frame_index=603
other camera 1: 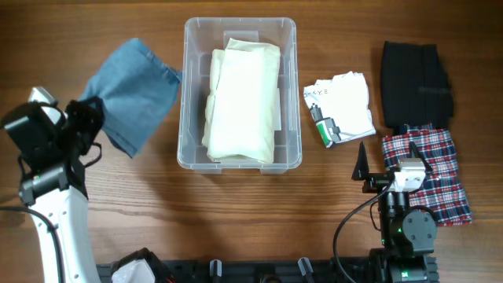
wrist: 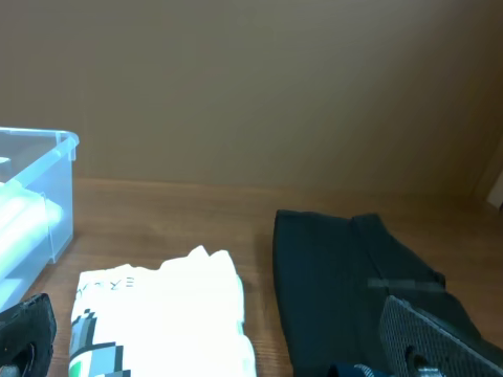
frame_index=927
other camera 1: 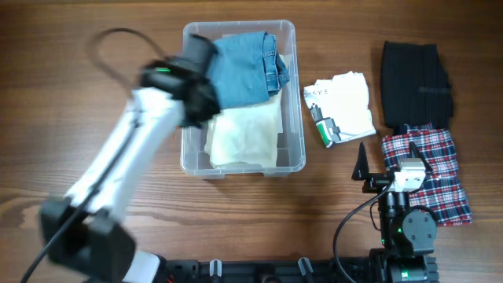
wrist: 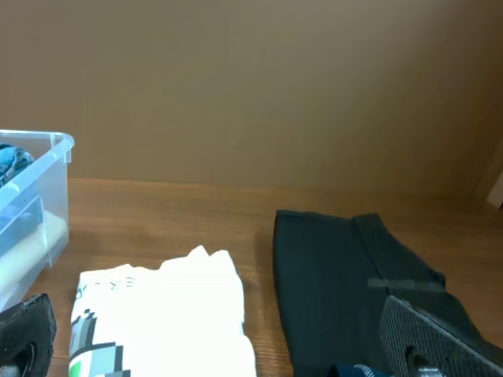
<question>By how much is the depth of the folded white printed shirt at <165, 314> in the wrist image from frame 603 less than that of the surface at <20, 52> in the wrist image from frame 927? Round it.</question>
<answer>21 cm</answer>
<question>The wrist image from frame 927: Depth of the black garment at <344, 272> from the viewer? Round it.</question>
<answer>approximately 36 cm</answer>
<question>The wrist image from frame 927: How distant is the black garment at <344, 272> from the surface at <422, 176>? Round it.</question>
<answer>approximately 40 cm</answer>
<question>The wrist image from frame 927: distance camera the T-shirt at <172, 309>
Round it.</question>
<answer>approximately 30 cm</answer>
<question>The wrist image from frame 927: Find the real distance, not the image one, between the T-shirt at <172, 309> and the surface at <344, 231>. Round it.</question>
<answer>approximately 23 cm</answer>
